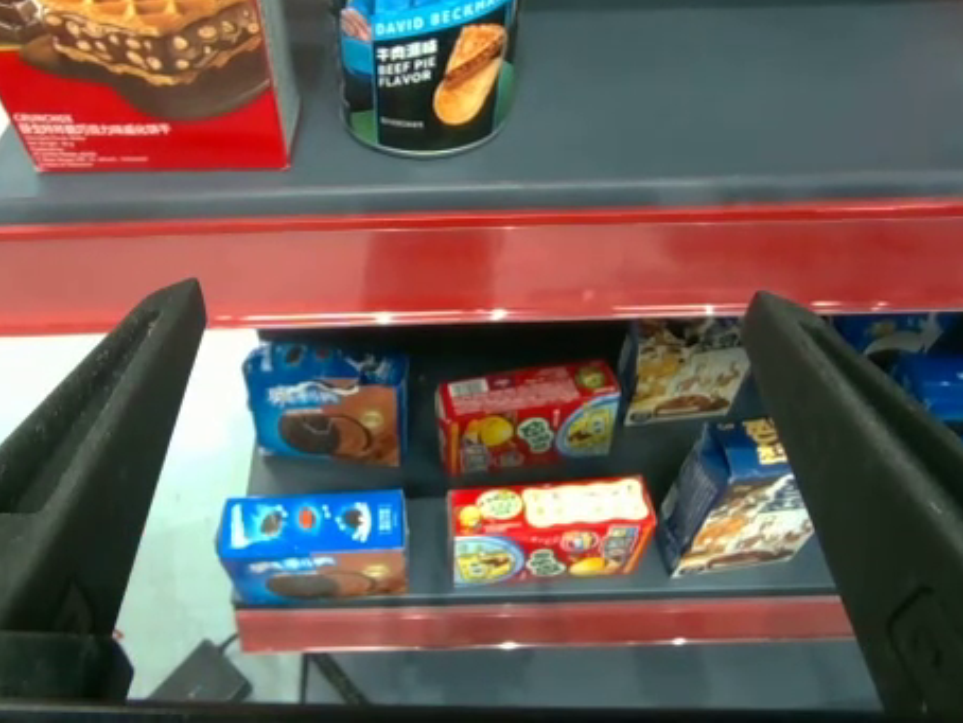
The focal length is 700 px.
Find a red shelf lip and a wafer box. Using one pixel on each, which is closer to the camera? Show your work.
Red shelf lip: pixel (429, 268), depth: about 25.0 cm
Wafer box: pixel (132, 56), depth: about 22.3 cm
Depths: 22.3 < 25.0
Answer: wafer box
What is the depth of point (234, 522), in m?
0.49
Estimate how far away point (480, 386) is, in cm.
56.7
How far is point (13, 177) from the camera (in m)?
0.26
